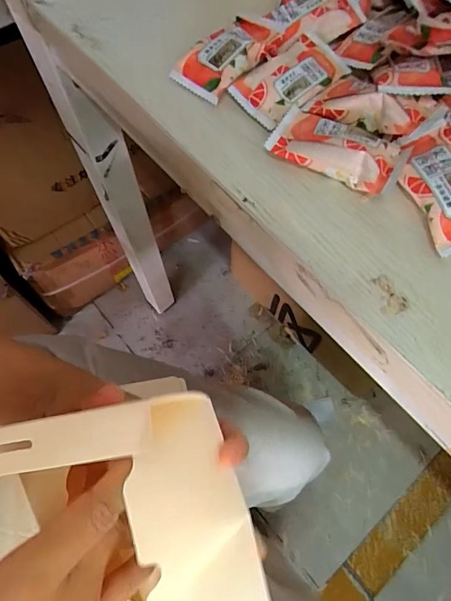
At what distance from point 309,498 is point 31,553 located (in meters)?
0.864

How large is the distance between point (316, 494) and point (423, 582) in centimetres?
24.5

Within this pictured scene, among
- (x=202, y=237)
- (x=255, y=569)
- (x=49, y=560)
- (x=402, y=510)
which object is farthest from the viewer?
(x=202, y=237)

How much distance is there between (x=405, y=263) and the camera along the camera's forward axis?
20.4 centimetres

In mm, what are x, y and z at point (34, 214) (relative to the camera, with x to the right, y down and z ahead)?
(-331, -148, 676)

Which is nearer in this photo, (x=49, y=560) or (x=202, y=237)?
(x=49, y=560)

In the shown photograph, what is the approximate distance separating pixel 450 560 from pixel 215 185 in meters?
0.894

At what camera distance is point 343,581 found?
0.752 metres

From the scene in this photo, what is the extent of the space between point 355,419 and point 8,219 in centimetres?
80.1

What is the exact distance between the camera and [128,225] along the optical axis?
607 mm

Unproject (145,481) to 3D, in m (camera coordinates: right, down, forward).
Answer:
(-0.039, 0.088, 0.191)

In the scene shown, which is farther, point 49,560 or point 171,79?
point 171,79

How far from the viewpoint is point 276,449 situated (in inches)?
14.25

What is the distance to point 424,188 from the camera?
20.8 centimetres

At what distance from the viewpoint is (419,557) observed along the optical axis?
763 mm

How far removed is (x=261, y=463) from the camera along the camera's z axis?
1.171ft

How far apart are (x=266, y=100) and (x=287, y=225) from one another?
0.084 metres

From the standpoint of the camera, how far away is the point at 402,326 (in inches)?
7.46

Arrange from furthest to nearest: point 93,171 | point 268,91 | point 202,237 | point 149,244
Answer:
1. point 202,237
2. point 149,244
3. point 93,171
4. point 268,91

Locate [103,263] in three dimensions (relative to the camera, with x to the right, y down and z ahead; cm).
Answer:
(-26.2, -7.9, 84.0)

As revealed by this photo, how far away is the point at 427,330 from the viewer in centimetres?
18.9

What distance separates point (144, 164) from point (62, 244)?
21.4cm

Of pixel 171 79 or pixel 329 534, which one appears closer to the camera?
pixel 171 79
